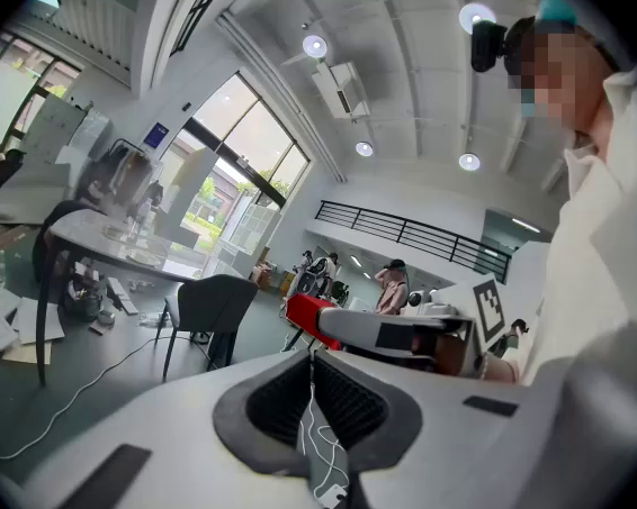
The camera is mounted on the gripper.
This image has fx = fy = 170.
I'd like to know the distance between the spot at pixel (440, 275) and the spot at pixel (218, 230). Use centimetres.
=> ~603.9cm
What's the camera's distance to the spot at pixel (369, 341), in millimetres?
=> Approximately 120mm.
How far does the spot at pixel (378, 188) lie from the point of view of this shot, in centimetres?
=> It's about 550.1cm away.
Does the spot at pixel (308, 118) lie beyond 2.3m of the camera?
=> yes
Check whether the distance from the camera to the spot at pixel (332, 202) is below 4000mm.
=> no
